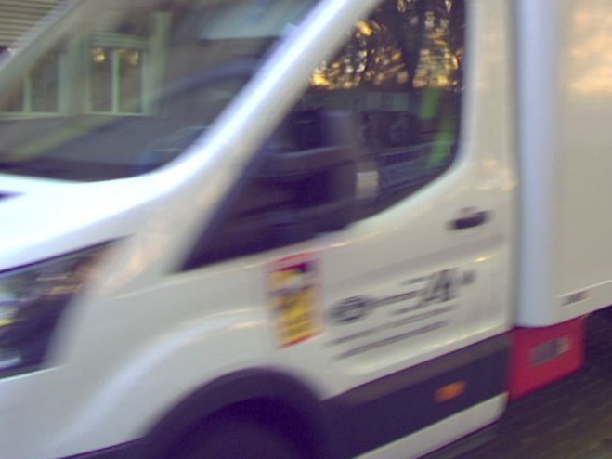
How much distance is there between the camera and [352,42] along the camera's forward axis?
9.49 ft

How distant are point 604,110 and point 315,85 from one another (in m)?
1.62

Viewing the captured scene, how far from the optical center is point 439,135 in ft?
11.6

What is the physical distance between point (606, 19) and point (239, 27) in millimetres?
1591

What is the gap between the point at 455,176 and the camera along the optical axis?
10.7 ft

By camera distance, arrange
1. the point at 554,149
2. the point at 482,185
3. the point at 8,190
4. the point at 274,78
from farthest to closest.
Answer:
the point at 554,149, the point at 482,185, the point at 274,78, the point at 8,190

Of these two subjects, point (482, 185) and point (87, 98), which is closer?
point (87, 98)

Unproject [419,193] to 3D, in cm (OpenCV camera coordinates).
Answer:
(38, -12, 310)

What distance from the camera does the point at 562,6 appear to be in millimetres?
3503

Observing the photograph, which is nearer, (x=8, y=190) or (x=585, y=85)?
(x=8, y=190)

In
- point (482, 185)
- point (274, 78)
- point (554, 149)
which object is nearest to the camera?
point (274, 78)

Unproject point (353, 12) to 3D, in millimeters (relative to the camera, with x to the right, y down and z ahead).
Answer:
(153, -671, 2916)

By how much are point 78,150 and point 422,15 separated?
125 cm

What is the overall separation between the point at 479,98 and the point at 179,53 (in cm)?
115

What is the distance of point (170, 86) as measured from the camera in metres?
2.77

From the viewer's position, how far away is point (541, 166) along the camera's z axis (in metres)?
3.57

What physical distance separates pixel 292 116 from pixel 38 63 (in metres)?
1.50

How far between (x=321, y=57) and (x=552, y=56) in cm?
118

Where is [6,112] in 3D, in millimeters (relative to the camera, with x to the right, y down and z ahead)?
(-1110, -425, 3513)

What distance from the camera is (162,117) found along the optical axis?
2833 mm

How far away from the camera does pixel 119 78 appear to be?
2.95 metres

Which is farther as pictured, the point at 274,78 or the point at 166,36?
the point at 166,36

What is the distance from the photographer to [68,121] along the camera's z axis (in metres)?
2.94
